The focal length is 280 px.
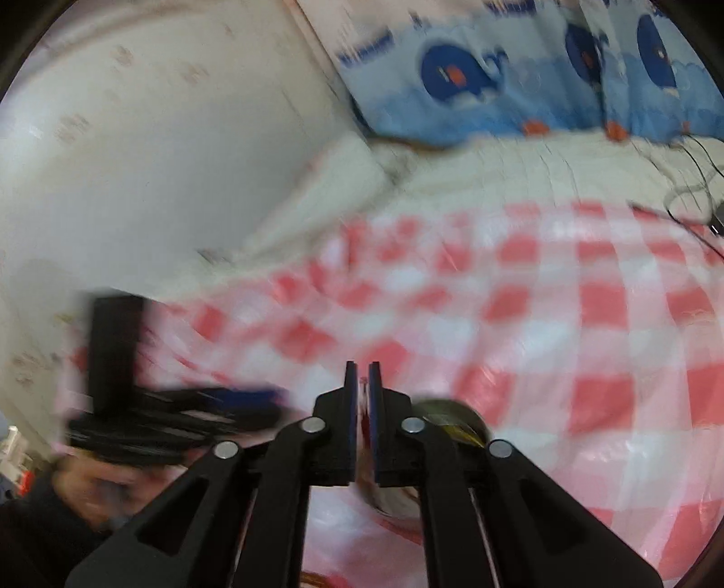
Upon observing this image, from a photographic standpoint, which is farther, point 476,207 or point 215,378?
point 476,207

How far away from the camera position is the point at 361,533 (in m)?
0.158

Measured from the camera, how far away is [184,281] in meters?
0.541

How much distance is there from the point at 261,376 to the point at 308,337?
8.2 cm

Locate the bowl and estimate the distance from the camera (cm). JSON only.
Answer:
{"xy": [457, 419], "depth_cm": 17.7}

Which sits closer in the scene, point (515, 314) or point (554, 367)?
point (554, 367)

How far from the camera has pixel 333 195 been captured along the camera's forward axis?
662 mm

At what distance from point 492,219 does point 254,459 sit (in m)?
0.444

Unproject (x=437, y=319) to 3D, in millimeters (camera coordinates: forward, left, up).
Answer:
(308, -85, -18)

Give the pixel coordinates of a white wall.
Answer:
(135,136)

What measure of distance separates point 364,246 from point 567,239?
35.6cm

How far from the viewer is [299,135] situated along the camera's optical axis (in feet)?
3.428

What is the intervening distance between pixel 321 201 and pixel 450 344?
51.9 cm

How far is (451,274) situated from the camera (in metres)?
0.389

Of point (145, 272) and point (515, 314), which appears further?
point (145, 272)

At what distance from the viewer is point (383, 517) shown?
165mm

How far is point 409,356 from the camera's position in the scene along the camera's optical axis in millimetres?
283

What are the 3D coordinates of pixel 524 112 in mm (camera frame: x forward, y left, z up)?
(583, -482, 573)

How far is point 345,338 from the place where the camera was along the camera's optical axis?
344 millimetres
